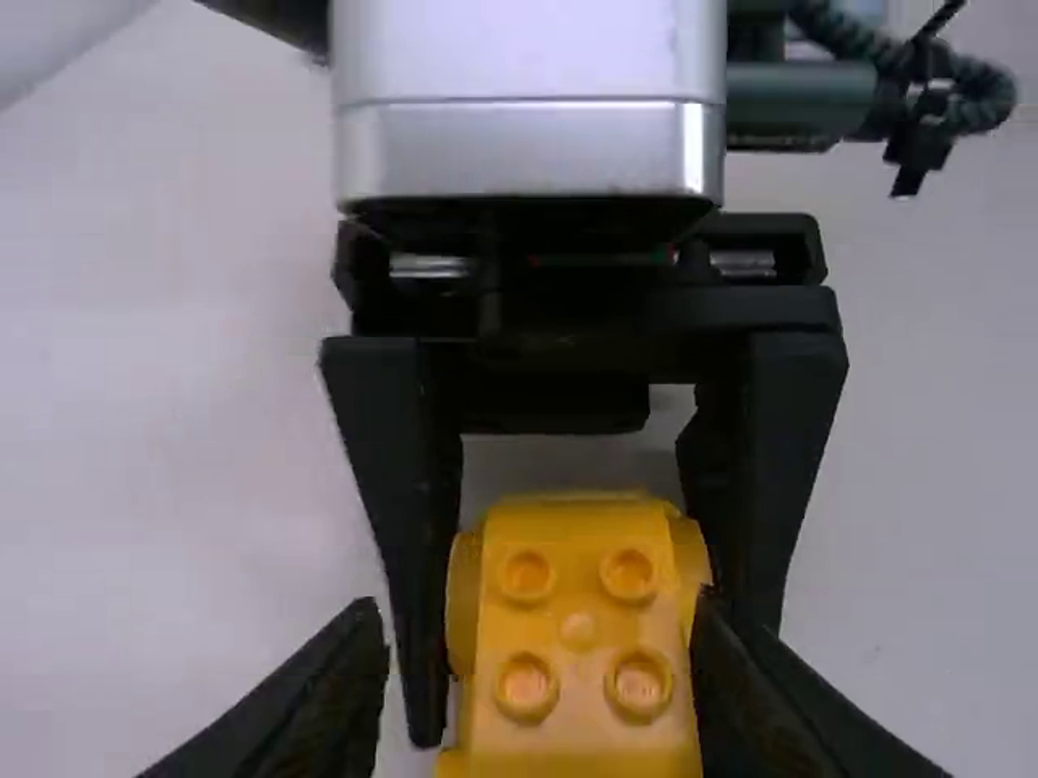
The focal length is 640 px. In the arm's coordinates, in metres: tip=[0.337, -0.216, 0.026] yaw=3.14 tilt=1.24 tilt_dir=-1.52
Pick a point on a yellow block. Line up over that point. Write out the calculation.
Yellow block: at (579, 623)
Where the gripper would land: (544, 651)
Offset right in the picture ≈ 0.005 m
Offset up in the picture ≈ 0.004 m
Picture right, in the arm's axes = (cos(yaw), sin(yaw)) = (cos(3.14), sin(3.14)) = (-1.000, 0.002)
Picture up, in the arm's axes = (-sin(yaw), cos(yaw)) = (-0.002, -1.000)
Move = offset right × picture right + offset up × picture up = 0.005 × (-1.000, 0.002) + 0.004 × (-0.002, -1.000) = (-0.005, -0.004) m
New position = tip + move = (0.337, -0.216) + (-0.005, -0.004) = (0.332, -0.220) m
Length of the move = √((-0.005)² + (-0.004)²) = 0.006 m
Lined up to begin with (within 0.02 m)? 0.006 < 0.02, so yes
